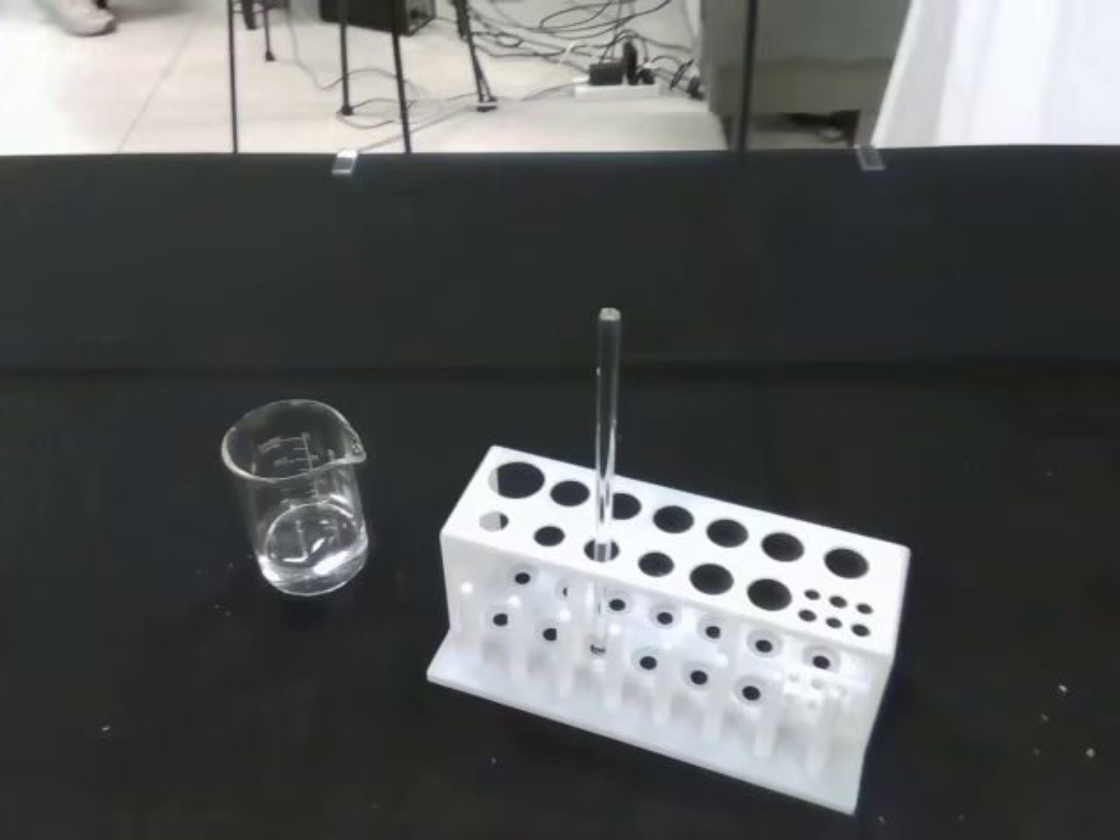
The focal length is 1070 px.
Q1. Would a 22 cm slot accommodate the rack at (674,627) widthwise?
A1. Yes

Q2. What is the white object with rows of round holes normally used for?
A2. It is used to hold test tubes upright.

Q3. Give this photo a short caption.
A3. Lab glassware on a black surface

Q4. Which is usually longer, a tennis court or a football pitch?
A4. A football pitch is usually much longer than a tennis court.

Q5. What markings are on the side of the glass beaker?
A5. White measuring lines

